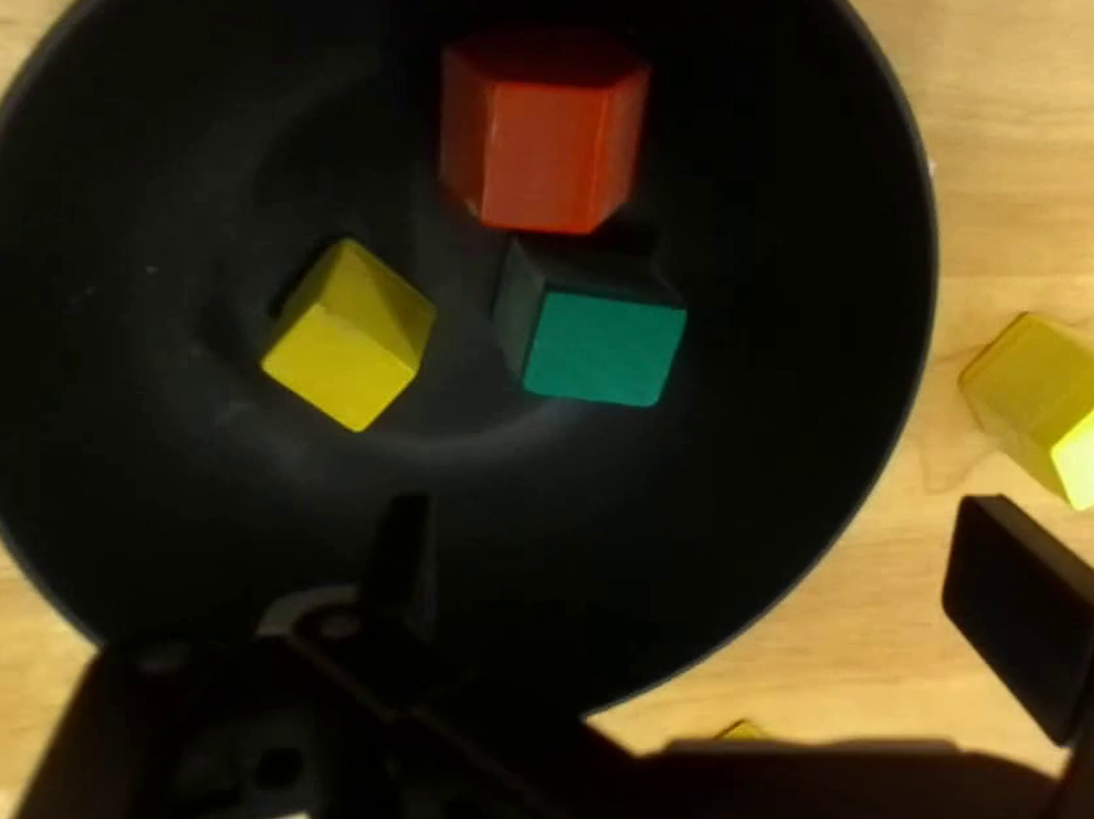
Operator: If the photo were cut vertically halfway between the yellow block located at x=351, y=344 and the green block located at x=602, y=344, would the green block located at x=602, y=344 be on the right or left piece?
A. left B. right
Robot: B
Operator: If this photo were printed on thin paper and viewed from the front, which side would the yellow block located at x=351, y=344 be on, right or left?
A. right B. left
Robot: B
